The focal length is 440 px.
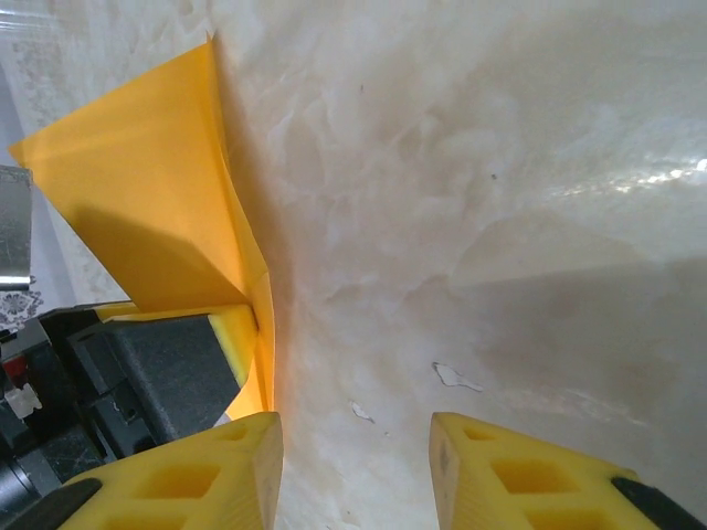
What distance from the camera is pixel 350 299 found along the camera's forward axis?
15.4cm

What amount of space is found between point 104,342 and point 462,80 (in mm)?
142

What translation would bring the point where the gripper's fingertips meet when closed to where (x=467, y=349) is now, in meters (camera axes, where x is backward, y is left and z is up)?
(-0.027, -0.031, 0.013)

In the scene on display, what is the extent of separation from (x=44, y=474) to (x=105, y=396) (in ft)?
0.090

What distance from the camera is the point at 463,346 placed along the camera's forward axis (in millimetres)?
122

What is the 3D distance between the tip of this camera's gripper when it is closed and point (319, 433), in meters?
0.109

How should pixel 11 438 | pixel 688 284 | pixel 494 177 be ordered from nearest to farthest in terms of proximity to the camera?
pixel 688 284
pixel 494 177
pixel 11 438

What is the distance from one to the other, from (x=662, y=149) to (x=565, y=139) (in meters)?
0.017

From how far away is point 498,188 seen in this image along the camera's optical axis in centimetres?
10.2

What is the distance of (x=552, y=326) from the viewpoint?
10.0cm

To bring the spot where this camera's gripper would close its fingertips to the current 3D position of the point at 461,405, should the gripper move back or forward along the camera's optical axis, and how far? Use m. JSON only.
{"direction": "forward", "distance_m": 0.034}

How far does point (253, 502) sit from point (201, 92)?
0.172 meters

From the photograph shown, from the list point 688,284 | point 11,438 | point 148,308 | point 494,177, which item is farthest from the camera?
point 148,308

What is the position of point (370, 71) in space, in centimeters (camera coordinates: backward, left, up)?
(-12.1, -0.5, 5.6)

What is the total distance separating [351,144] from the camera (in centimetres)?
13.4

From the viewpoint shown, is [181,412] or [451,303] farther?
[181,412]

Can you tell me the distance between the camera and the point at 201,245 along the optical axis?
196 millimetres

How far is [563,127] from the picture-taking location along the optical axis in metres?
0.088

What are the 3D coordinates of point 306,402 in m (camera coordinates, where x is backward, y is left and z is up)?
(-0.196, 0.021, -0.060)

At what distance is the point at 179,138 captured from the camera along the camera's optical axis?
19.4cm

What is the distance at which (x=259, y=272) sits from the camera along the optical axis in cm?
19.1

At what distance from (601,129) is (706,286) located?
3.4 centimetres

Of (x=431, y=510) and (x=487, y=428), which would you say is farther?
(x=431, y=510)

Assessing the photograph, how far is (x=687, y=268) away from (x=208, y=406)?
0.524 ft

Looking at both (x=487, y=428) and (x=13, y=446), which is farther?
(x=13, y=446)

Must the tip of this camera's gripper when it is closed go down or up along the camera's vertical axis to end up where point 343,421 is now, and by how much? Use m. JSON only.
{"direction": "down", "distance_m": 0.027}

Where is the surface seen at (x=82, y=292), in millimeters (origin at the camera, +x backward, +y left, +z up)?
(-582, 367, -30)
